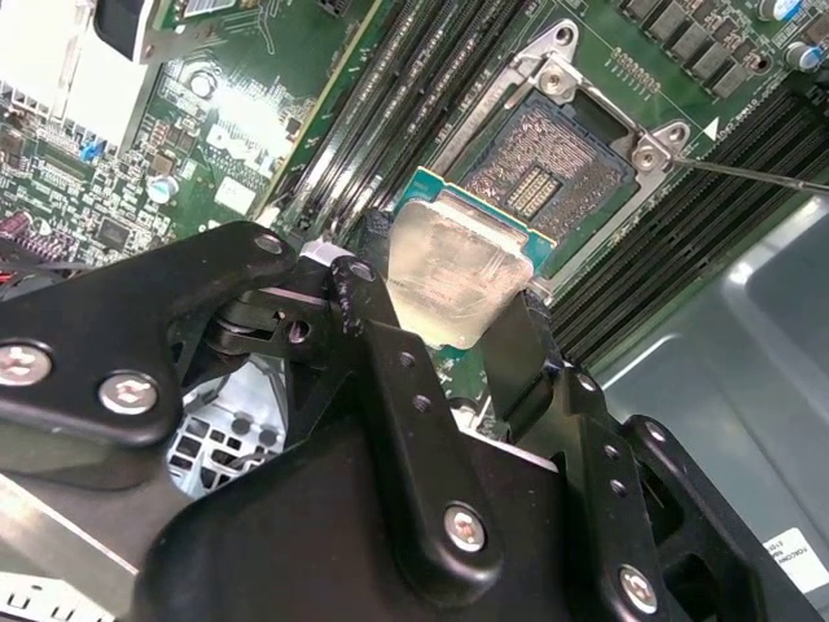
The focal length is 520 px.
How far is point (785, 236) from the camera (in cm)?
20.4
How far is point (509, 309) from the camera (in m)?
0.15
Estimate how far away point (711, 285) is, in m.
0.22
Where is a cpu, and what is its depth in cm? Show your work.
Pixel: (459, 259)
Opposite edges: (389, 233), (506, 301)
Span in the image = sqrt((506 - 389)**2 + (301 - 233)**2) = 135 px
Physical span ~ 4.0 cm
Distance from the camera = focal length * physical span / span in the image = 520 * 4.0 / 135 = 15.4 cm
